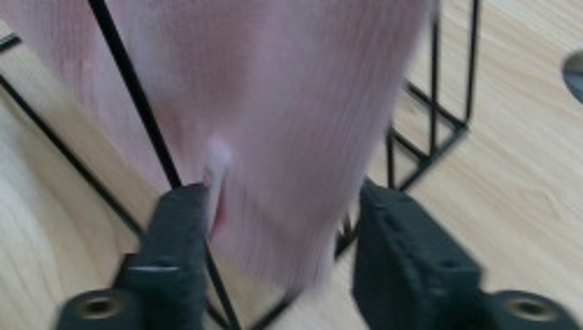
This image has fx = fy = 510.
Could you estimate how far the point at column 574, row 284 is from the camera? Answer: In camera coordinates, the point at column 574, row 284 has a depth of 9.2 in.
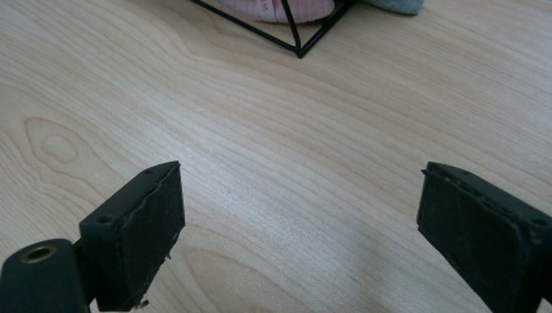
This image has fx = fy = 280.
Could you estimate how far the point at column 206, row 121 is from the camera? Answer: In camera coordinates, the point at column 206, row 121 has a depth of 6.3 in.
